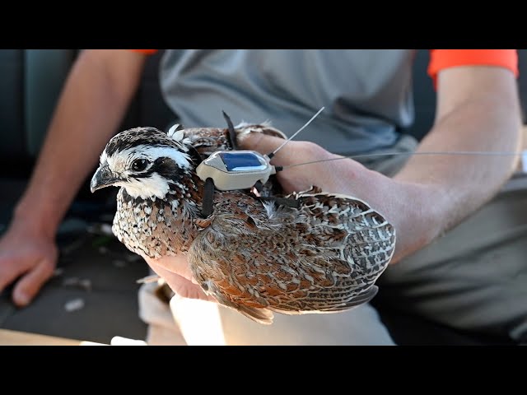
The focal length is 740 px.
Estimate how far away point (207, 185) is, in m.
0.398
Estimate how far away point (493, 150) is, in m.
0.597
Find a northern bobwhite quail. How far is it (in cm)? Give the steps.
Location: (244, 228)
Edge pixels: (98, 169), (375, 287)
Apparent size = √((375 - 98)² + (287 - 169)²) = 301 px
Real size ≈ 16.6 cm
Depth = focal length × real size / apparent size = 740 × 16.6 / 301 = 40.8 cm
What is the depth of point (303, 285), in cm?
40.9
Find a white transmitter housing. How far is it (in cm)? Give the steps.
Location: (235, 169)
Edge pixels: (196, 170), (274, 169)
Apparent size = √((274 - 196)² + (170 - 169)²) = 78 px
Real size ≈ 4.2 cm
Depth = focal length × real size / apparent size = 740 × 4.2 / 78 = 39.8 cm
